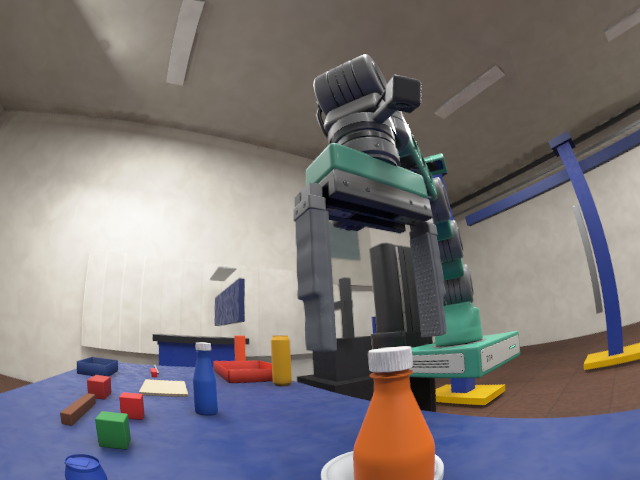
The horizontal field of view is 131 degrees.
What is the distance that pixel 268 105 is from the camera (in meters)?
4.28

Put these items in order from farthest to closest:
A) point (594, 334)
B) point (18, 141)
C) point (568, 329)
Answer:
1. point (568, 329)
2. point (594, 334)
3. point (18, 141)

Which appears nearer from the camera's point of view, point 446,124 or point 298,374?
point 298,374

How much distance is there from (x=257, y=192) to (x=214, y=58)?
248.0cm

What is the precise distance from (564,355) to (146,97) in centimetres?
827.8

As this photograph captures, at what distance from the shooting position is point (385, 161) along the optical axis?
9.29 inches

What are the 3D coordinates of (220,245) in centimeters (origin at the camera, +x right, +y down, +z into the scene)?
(-160.1, 8.9, 431.3)

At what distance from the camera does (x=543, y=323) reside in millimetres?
5083

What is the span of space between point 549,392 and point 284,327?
12.548 feet

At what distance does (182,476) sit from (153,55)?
4.56 metres

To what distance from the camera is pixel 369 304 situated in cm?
542.6

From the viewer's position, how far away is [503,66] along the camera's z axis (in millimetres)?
3251

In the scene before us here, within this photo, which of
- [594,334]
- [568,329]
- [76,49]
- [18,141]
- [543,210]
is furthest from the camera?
[543,210]

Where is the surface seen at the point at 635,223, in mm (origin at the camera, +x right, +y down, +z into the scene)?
(6805, -356, 3226)

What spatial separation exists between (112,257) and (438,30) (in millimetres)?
5605

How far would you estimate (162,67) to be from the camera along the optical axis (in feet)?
10.34

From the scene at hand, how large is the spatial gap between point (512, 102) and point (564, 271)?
13.301ft

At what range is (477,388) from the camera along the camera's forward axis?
8.704 feet

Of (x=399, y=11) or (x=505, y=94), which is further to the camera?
(x=505, y=94)

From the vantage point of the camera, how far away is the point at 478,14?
8.124 ft

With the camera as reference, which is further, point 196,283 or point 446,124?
point 446,124

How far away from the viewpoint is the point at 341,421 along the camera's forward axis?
460mm

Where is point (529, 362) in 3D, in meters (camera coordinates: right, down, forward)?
(3.645, 2.131, 3.585)
